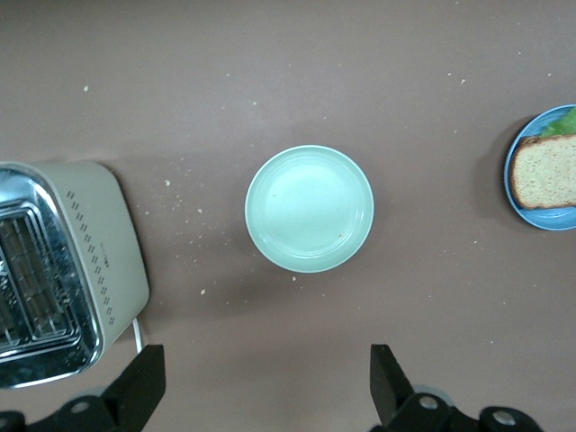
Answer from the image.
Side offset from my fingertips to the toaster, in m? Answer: 0.246 meters to the left.
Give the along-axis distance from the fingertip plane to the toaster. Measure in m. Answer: 0.209 meters.
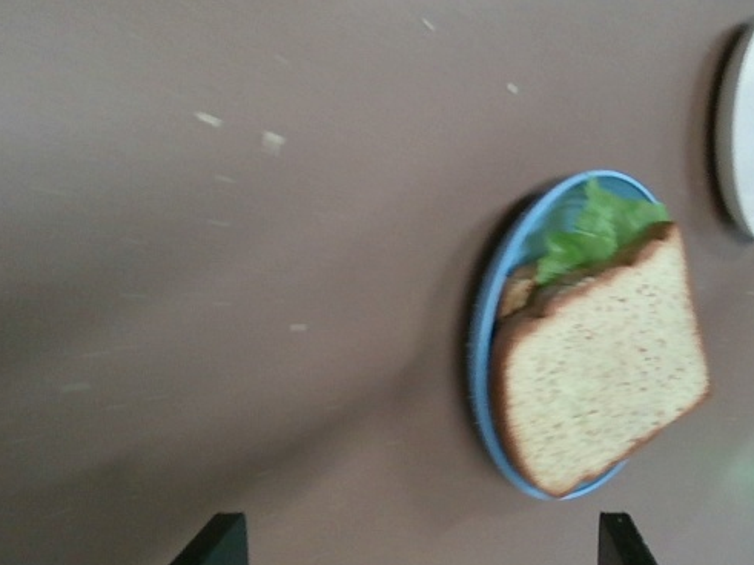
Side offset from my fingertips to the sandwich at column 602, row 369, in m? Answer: 0.087 meters to the right.
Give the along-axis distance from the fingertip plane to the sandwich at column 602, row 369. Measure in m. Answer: 0.163 meters.
